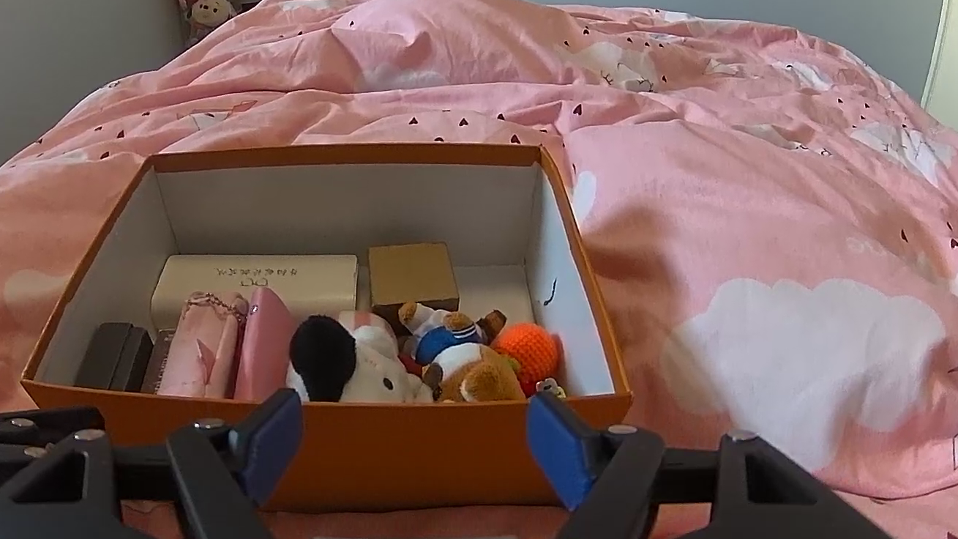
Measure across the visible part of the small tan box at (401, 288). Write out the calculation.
True size ≈ 5.8 cm
Endpoints: (370, 291), (457, 285)
Apparent size = sqrt((457 - 370)^2 + (291 - 285)^2) = 87 px
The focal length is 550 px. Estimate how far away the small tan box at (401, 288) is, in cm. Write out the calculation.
Depth = focal length * true size / apparent size = 550 * 5.8 / 87 = 36.7 cm
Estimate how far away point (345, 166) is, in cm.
38.4
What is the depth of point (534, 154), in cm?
37.6
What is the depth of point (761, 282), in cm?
25.8
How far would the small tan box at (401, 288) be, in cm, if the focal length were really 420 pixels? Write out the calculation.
Depth = focal length * true size / apparent size = 420 * 5.8 / 87 = 28.0 cm
